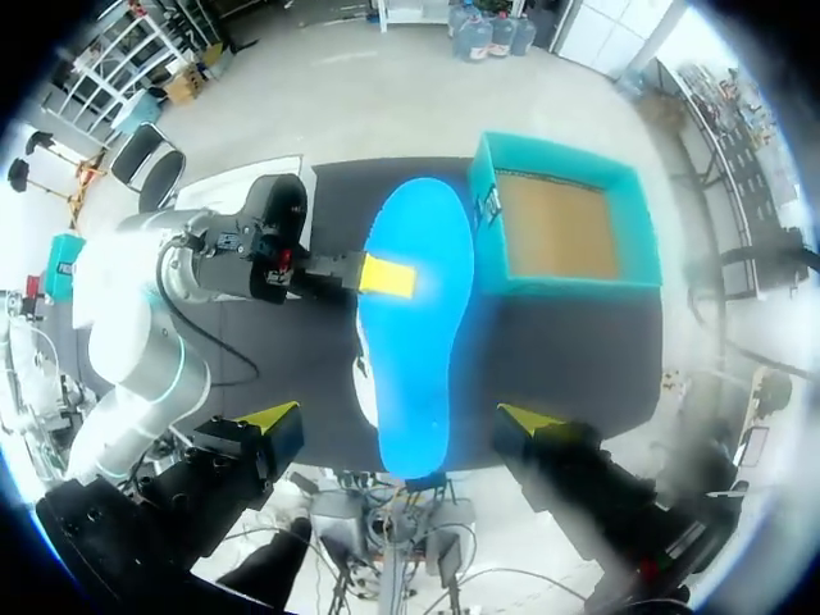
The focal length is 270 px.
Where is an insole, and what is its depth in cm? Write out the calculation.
Location: (419, 231)
Edge pixels: (360, 322), (455, 333)
Size in the image = √((455 − 360)² + (333 − 322)²) = 96 px
Real size ≈ 7.2 cm
Distance from the camera = focal length × real size ÷ size in the image = 270 × 7.2 ÷ 96 = 20.2 cm
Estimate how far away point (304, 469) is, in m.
1.25
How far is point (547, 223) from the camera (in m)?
0.54
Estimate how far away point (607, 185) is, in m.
0.49
